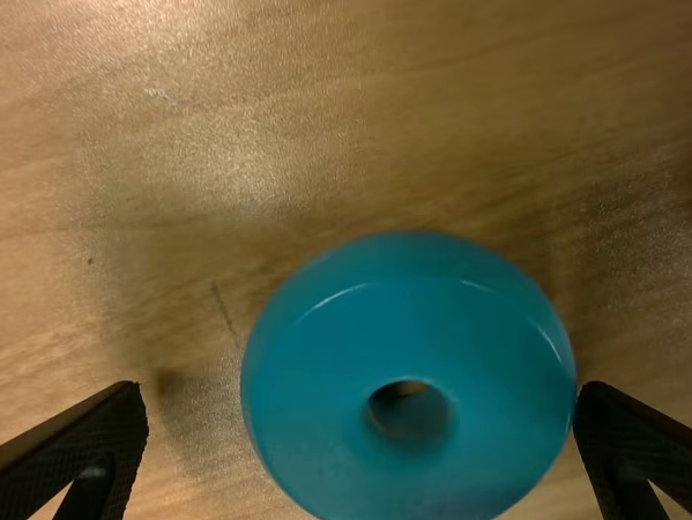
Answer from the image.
In camera coordinates, pixel (x=642, y=214) has a depth of 9 centimetres.
Along the camera's viewing axis, pixel (x=67, y=373) is 10 centimetres out.
The distance between the camera and pixel (x=641, y=13) comes out to 8 centimetres.
